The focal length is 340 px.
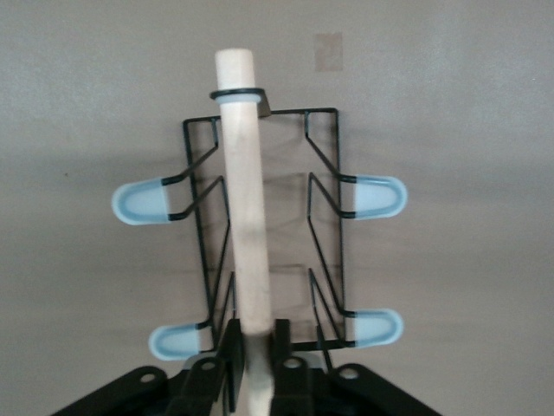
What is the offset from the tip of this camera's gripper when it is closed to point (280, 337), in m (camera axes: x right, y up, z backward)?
(0.010, 0.009, 0.024)

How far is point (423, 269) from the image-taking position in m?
0.319

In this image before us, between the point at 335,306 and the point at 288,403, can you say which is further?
the point at 335,306

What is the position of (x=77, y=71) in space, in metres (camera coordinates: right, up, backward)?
(-0.166, 0.115, -0.273)

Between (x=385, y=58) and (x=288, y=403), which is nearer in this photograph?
(x=288, y=403)

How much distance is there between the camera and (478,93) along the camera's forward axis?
0.920 ft

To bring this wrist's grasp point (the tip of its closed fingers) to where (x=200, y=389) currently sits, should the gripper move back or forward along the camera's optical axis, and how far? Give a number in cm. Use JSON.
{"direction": "back", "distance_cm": 6.1}

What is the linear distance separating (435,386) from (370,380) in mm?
309

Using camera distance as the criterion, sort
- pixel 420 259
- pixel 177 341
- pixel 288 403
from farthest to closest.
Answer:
pixel 420 259 > pixel 177 341 > pixel 288 403

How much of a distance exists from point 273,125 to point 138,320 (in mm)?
229

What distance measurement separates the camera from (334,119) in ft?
0.933

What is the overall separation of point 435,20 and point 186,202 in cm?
25.6

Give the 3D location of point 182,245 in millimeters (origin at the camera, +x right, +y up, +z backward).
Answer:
(-90, -31, -311)

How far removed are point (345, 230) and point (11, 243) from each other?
31.0cm

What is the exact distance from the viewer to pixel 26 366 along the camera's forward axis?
34.0cm

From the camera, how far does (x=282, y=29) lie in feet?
0.875

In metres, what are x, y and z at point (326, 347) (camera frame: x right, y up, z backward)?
(0.047, -0.136, -0.335)

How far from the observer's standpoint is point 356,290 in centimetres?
32.4

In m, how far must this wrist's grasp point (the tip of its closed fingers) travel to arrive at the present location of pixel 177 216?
0.145

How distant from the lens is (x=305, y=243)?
31.1cm

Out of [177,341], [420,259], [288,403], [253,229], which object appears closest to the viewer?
[288,403]

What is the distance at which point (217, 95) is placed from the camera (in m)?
0.120

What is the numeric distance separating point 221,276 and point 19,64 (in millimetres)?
244

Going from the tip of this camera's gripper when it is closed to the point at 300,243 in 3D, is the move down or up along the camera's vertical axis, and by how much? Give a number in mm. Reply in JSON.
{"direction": "up", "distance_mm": 33}

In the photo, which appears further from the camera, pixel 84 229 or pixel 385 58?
pixel 84 229

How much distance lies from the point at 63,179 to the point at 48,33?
0.118 metres

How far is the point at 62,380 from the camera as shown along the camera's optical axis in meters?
0.345
